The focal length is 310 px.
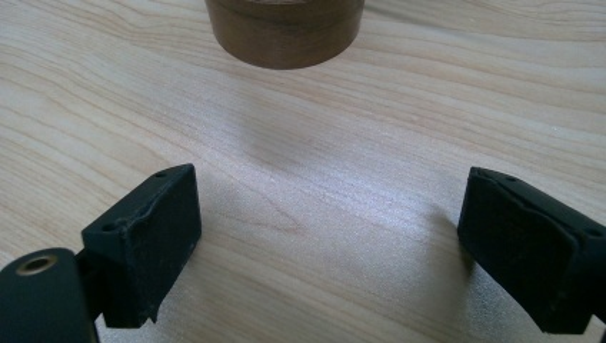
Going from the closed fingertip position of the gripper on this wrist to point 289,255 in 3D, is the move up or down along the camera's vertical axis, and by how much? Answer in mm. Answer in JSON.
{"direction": "down", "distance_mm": 19}

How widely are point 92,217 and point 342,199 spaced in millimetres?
83

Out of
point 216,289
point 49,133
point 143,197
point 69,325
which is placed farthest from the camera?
point 49,133

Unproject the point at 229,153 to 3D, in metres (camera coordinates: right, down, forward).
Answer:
(-0.026, -0.006, 0.113)

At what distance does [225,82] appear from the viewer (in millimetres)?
128

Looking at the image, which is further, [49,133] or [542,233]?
[49,133]

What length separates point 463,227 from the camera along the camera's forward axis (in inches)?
3.67

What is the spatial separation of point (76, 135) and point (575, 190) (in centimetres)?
18.1

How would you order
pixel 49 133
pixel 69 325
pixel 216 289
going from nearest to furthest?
1. pixel 69 325
2. pixel 216 289
3. pixel 49 133

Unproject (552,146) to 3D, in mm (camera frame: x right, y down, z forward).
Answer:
(93, -9, 114)

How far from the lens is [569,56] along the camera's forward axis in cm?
13.5

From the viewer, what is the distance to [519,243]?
0.068 m

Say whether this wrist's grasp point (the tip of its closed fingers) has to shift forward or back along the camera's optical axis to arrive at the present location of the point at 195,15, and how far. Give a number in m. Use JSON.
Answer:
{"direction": "forward", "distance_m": 0.034}

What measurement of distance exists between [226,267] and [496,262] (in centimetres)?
7.3

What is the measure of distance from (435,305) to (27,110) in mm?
163

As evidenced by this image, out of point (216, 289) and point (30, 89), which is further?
point (30, 89)

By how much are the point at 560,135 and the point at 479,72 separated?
3.9 cm

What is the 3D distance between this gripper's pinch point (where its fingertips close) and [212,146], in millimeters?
45

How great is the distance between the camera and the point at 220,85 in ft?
0.417

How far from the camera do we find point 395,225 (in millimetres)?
101

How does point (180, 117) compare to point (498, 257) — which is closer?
point (498, 257)

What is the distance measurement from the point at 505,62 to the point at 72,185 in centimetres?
17.8

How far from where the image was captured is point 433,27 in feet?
0.468

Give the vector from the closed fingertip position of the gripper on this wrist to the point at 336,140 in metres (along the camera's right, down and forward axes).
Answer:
(0.004, -0.018, 0.003)

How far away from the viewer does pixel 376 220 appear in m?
0.101

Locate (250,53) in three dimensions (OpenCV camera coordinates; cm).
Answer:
(-2.1, -4.8, 12.7)

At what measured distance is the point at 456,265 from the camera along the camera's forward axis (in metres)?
0.095
